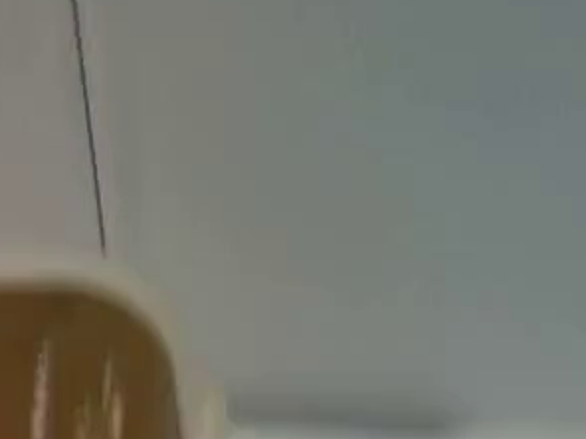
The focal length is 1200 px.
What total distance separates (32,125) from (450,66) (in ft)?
0.97

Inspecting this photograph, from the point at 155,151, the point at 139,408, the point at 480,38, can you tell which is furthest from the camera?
the point at 155,151

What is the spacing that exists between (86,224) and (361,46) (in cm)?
24.7

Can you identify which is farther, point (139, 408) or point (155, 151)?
point (155, 151)

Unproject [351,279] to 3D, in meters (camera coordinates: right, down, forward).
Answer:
(0.042, 0.043, 0.866)

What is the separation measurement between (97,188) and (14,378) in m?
0.29

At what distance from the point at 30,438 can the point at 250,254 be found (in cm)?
30.3

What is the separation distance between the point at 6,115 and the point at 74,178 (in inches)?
2.41

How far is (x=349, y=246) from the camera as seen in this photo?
85.5cm

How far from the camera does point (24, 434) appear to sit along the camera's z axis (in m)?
0.60

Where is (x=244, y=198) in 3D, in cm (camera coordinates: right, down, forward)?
(-3.4, -1.4, 85.6)

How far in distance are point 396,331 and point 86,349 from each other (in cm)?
33.5

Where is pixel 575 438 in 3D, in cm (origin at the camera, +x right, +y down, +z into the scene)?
(20.9, 16.3, 87.6)

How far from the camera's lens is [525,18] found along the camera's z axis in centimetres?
76.0

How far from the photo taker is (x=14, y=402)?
1.971 feet

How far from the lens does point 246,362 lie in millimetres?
916

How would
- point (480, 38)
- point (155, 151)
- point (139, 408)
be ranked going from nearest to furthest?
point (139, 408), point (480, 38), point (155, 151)

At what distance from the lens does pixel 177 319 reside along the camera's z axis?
90.5cm

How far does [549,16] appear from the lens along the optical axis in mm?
756

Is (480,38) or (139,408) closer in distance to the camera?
(139,408)

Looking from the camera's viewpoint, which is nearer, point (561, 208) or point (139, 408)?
point (139, 408)

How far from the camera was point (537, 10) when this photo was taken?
0.76m

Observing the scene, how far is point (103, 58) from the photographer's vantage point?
0.83 meters
